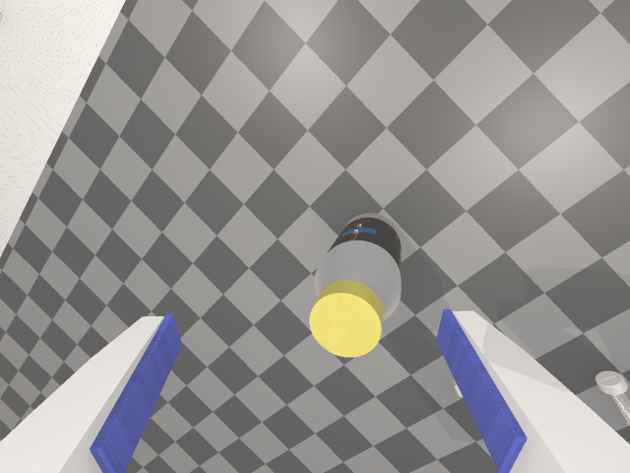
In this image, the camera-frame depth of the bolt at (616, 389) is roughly 210 millimetres.
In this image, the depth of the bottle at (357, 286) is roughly 134 millimetres.
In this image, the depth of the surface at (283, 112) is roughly 231 millimetres.
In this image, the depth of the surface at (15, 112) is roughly 1375 millimetres.
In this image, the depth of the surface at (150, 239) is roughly 294 millimetres.
